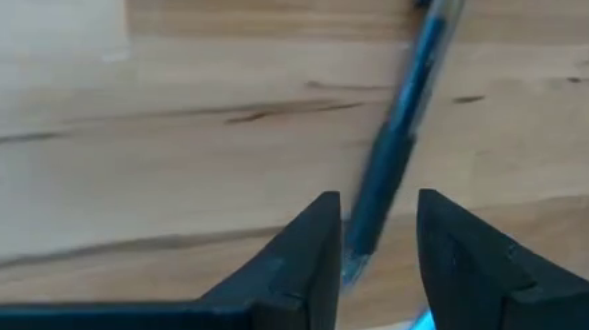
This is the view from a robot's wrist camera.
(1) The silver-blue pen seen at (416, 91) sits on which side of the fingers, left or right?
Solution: right
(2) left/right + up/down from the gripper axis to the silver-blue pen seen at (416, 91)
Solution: right: 0.014 m and up: 0.021 m
